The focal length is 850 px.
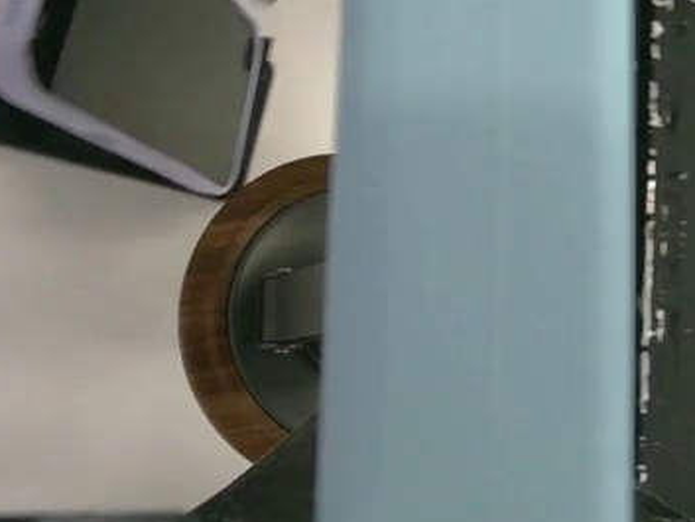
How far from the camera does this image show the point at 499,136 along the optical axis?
0.05 metres

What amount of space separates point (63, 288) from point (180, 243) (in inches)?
2.01

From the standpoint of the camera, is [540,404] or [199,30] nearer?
[540,404]

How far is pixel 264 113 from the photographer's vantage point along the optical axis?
39.4 cm

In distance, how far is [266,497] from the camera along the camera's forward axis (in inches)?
3.29

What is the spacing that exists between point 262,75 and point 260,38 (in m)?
0.03

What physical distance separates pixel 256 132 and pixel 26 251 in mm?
109

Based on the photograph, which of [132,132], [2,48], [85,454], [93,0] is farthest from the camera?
[85,454]

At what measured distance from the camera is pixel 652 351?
0.41m

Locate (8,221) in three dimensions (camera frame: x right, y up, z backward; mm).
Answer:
(-141, 17, -376)

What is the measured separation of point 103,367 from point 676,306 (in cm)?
27.0

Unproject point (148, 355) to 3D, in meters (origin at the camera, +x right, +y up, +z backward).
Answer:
(-0.084, -0.040, -0.377)

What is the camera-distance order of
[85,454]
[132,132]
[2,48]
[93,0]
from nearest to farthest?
[2,48] < [93,0] < [132,132] < [85,454]

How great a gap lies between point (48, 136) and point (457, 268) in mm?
355

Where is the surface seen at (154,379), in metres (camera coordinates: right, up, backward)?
(-0.081, -0.050, -0.376)

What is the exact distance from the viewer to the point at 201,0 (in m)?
0.30

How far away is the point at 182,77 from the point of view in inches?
11.74

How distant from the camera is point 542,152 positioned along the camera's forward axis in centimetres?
5.0

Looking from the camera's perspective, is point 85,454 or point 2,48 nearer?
point 2,48

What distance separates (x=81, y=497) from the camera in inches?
14.48

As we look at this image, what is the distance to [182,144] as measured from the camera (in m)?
0.31

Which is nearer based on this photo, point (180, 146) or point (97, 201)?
point (180, 146)

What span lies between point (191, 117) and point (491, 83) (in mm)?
270
